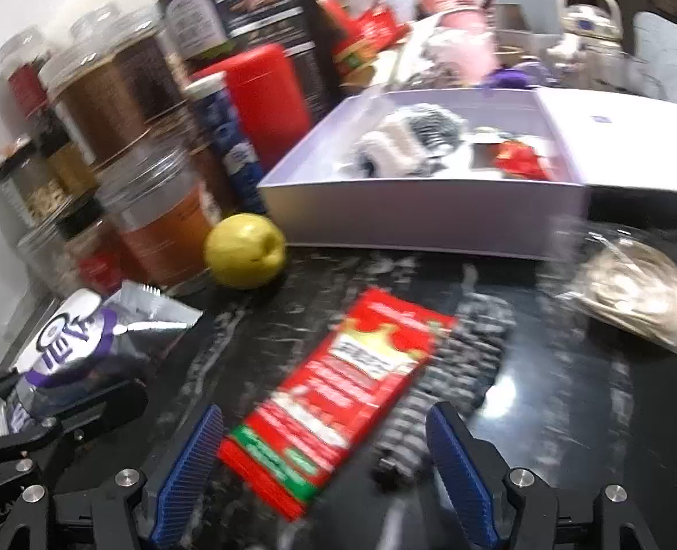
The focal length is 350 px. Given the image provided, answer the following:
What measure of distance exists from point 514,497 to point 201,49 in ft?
1.25

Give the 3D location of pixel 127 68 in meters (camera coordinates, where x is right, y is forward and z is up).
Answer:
(-0.166, 0.212, 0.174)

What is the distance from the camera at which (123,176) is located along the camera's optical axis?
0.23 metres

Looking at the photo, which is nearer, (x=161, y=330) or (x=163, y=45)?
(x=161, y=330)

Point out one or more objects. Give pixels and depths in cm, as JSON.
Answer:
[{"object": "red bottle", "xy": [268, 104], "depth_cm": 30.0}, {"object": "red snack packet", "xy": [337, 390], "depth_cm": 16.8}, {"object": "yellow apple", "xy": [246, 251], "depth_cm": 22.4}, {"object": "open lavender box", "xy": [423, 207], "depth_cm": 21.6}, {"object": "black-and-white checked cloth", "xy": [451, 378], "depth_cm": 14.4}]

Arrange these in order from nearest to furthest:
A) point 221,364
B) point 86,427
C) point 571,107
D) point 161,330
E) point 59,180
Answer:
point 86,427 < point 161,330 < point 221,364 < point 571,107 < point 59,180

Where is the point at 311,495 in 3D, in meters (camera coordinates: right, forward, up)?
(-0.011, 0.136, -0.099)

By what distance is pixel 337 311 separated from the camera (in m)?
0.22

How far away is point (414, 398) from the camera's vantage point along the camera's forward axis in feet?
0.47

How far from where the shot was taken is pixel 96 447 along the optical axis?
182 millimetres

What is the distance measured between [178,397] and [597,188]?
0.938 feet

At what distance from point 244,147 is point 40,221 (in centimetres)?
22.5

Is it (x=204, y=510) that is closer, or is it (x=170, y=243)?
(x=204, y=510)

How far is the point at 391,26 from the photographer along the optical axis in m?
0.42

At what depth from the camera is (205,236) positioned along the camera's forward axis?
26.2 centimetres

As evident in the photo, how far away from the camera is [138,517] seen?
56 millimetres

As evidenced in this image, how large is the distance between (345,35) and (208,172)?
0.809ft

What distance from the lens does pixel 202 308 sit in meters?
0.26
